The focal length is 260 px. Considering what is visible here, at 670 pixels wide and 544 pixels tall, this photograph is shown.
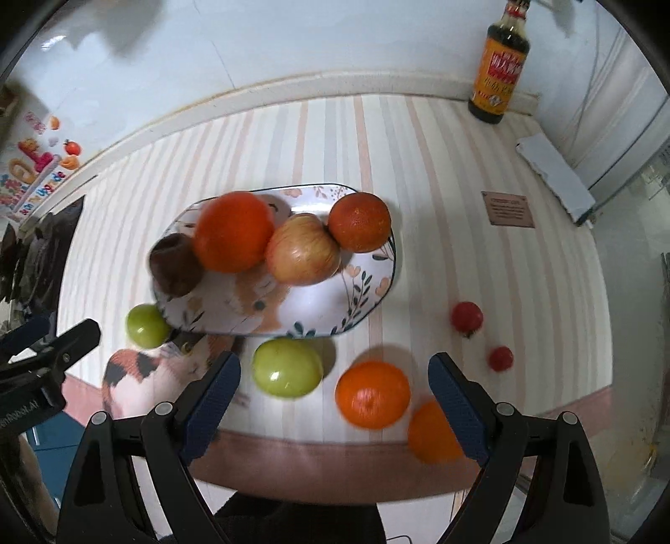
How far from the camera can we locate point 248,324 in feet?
0.773

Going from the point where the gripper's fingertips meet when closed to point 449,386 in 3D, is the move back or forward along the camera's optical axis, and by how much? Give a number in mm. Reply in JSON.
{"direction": "back", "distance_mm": 42}

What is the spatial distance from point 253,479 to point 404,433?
6.65 inches

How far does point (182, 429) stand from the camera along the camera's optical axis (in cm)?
6.1

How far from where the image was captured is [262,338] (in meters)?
0.252

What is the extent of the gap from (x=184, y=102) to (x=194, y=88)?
38mm

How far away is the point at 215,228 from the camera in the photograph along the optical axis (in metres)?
0.204

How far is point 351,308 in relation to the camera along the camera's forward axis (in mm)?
235

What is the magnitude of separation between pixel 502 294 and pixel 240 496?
1.207 ft

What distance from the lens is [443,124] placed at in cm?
30.4

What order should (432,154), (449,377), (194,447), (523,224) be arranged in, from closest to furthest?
(194,447)
(449,377)
(523,224)
(432,154)

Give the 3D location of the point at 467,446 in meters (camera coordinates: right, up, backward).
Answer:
(0.046, -0.055, -0.067)

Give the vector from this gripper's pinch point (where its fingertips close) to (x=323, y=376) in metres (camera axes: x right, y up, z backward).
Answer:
(-0.010, -0.052, -0.107)

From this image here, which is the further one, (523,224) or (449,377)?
(523,224)

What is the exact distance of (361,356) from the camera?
0.238 meters

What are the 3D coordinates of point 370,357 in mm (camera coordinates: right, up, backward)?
(35, -69, -237)

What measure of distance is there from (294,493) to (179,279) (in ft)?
0.816

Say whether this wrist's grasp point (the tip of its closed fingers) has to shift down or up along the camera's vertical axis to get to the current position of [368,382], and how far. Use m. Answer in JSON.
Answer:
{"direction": "down", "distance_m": 0.040}

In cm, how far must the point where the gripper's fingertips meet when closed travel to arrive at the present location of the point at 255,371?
10.2

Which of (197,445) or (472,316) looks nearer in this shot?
(197,445)

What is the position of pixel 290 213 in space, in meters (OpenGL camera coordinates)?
(-0.047, 0.078, -0.273)

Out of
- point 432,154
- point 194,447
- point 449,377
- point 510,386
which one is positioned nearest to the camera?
point 194,447

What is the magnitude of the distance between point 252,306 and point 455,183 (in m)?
0.276

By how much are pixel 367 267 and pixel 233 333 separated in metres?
0.143

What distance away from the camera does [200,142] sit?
13.62 inches

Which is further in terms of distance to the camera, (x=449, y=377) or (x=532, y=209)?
(x=532, y=209)

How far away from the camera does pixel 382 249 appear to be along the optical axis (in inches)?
9.49
